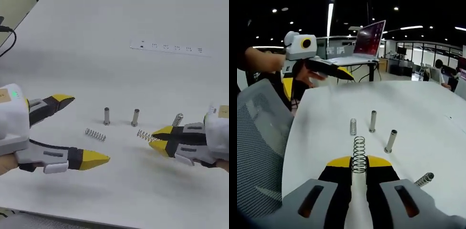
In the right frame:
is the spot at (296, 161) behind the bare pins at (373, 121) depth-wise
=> no
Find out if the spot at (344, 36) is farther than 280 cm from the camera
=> yes
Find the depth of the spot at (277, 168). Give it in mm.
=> ~164 mm
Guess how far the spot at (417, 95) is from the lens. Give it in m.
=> ~0.467 m
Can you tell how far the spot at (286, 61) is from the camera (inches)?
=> ~7.1 in
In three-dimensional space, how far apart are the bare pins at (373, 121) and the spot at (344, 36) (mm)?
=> ~5872 mm
